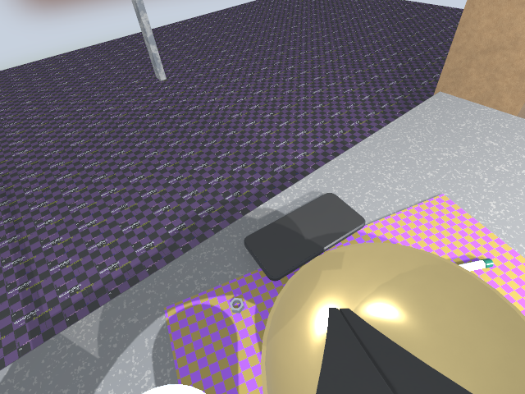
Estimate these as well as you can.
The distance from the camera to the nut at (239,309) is 30 centimeters.
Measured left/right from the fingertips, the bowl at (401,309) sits 10 centimeters to the right.
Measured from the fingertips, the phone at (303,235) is 24 centimeters away.
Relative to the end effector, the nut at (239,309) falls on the left.
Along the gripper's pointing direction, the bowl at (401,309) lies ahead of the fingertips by 16 centimeters.
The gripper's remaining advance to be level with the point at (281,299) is 12 centimeters.
